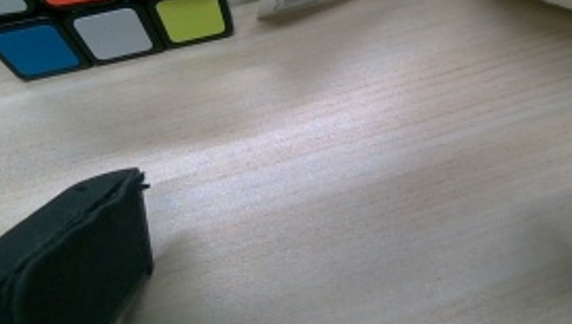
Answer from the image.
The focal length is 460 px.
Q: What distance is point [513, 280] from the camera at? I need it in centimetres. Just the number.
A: 12.4
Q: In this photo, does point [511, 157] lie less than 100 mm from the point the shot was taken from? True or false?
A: False.
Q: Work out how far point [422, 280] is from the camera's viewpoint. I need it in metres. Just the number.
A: 0.127
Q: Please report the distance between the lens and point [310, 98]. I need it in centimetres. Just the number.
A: 15.4
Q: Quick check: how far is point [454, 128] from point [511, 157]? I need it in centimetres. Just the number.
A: 2.0
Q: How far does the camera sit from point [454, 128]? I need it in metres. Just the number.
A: 0.146
